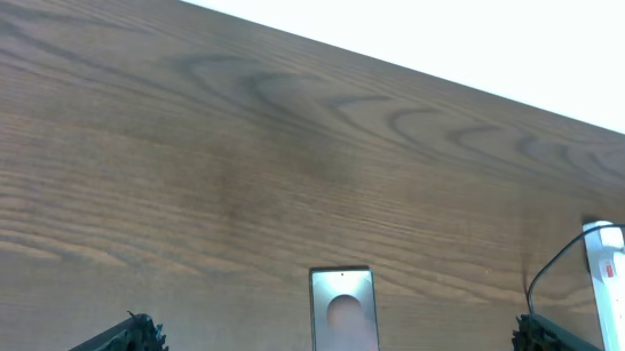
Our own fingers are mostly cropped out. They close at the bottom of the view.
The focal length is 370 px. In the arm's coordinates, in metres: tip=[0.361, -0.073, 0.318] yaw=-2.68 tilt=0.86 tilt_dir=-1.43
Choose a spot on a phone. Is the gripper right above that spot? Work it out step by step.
Phone: pixel (346, 348)
Spot straight below the gripper: (219, 339)
Offset right in the image ≈ 0.139 m
Offset up in the image ≈ -0.008 m
Image right, in the arm's axes = (cos(yaw), sin(yaw)) = (cos(-2.68), sin(-2.68)) = (-0.895, -0.445)
Image up, in the arm's axes = (-sin(yaw), cos(yaw)) = (0.445, -0.895)
Move = offset right × image right + offset up × image up = 0.139 × (-0.895, -0.445) + (-0.008) × (0.445, -0.895) = (-0.128, -0.055) m
Target = tip + move = (0.361, -0.073) + (-0.128, -0.055) = (0.233, -0.128) m
Length of the move = √((-0.128)² + (-0.055)²) = 0.139 m
Lined up (within 0.02 m)? 0.139 ≥ 0.02, so no
